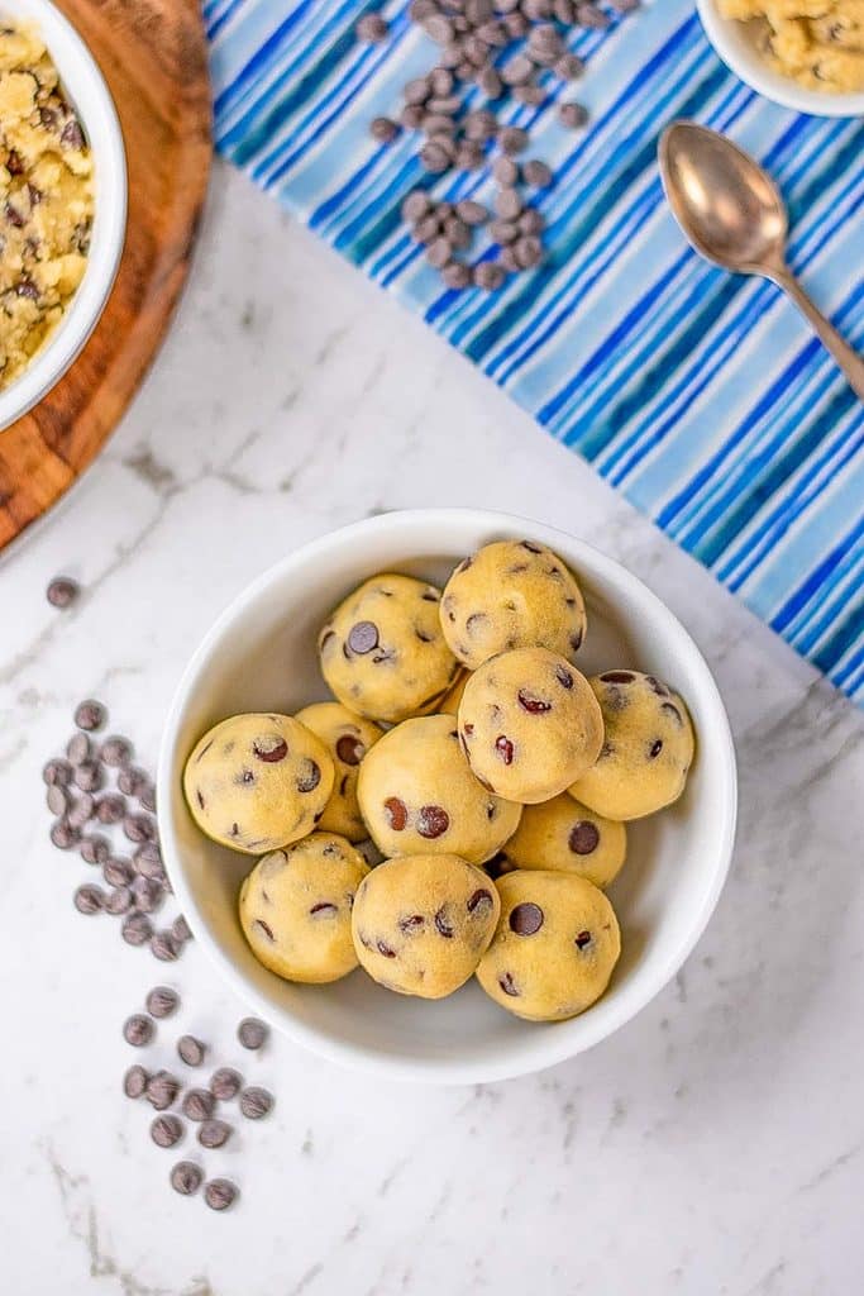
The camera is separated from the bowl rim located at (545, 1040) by 22.5 in.
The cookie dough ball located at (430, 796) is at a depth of 21.6 in.
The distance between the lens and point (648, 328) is 26.1 in.
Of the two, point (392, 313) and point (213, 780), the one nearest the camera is point (213, 780).
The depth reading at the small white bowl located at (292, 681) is 24.3 in.
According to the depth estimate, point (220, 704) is 23.5 in from the camera.
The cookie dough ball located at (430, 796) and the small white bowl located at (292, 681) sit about 3.3 in from each other.
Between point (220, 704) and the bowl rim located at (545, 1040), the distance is 5.2 in.
